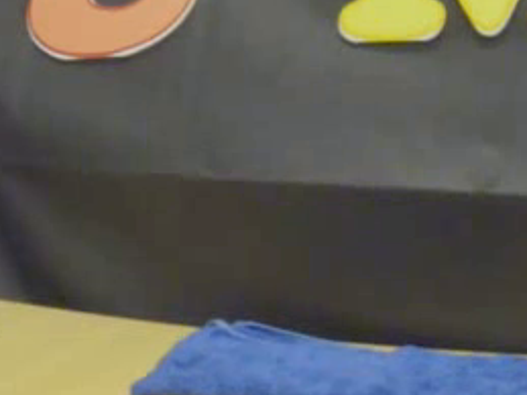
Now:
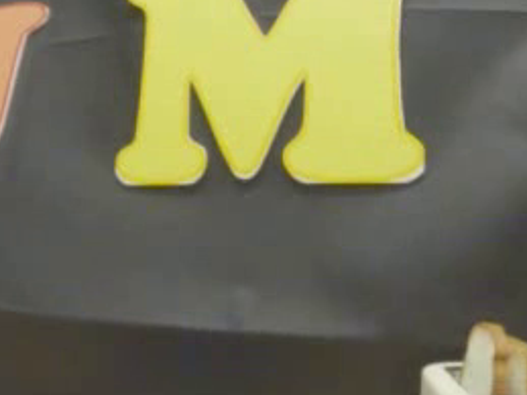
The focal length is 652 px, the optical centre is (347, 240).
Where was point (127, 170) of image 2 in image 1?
[352, 26]
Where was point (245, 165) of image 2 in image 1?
[489, 22]
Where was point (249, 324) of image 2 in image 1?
[498, 192]
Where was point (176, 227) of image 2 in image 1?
[408, 86]
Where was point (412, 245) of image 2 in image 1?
out of view
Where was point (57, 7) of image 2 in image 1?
out of view
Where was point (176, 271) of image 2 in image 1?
[415, 134]
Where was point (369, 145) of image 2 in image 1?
out of view
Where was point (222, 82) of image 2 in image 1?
out of view
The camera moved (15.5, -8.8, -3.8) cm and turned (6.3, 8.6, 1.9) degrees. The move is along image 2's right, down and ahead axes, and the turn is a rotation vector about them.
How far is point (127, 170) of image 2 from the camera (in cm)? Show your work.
Same point in image 1: (352, 26)
Lens distortion: too large to triangulate
Depth ≈ 72.0 cm
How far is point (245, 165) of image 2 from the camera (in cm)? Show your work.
Same point in image 1: (489, 22)
Lens distortion: too large to triangulate
Depth ≈ 69.7 cm
